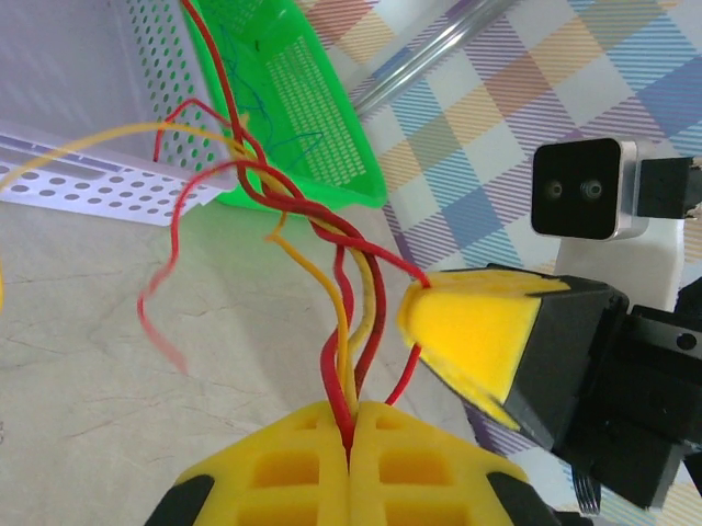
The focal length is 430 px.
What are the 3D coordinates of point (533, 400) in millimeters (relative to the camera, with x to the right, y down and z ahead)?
(60, 43, 137)

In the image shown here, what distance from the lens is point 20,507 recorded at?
21.3cm

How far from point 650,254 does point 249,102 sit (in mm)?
517

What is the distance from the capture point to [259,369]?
378 millimetres

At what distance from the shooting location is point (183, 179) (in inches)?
11.64

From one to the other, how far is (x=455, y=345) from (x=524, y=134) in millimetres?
720

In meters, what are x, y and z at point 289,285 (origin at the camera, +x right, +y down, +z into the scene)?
(-0.060, 0.023, 0.467)

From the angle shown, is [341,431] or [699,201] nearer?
[341,431]

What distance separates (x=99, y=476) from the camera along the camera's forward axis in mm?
245

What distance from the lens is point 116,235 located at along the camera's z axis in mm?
328

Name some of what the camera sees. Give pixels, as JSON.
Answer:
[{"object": "cables", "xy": [349, 290]}]

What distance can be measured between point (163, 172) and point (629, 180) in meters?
0.260

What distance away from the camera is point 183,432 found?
0.297 meters

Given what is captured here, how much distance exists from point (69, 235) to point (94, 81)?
0.166 meters

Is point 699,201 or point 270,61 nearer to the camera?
point 699,201

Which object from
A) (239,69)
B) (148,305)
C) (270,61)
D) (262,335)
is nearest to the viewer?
(148,305)

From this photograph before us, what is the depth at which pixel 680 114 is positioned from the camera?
2.047 feet

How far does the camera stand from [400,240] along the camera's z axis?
2.832 feet
